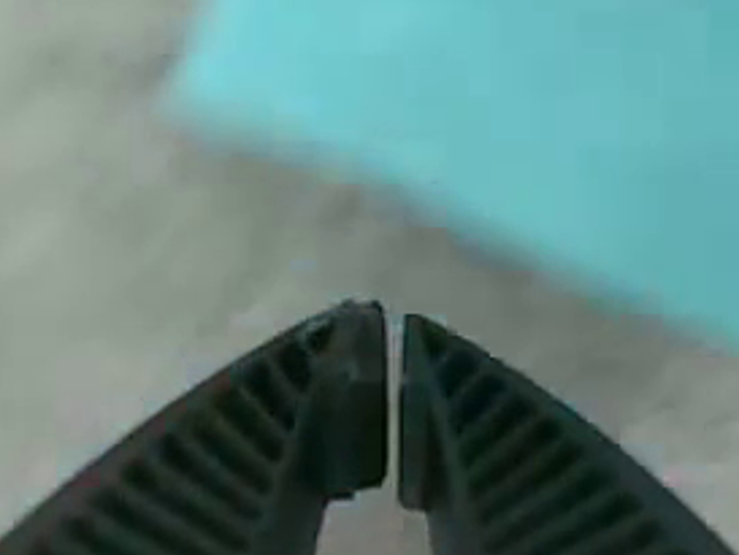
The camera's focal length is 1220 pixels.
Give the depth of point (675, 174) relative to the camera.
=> roughly 20.0 cm
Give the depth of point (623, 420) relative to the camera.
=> roughly 27.1 cm
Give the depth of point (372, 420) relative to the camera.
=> roughly 12.6 cm
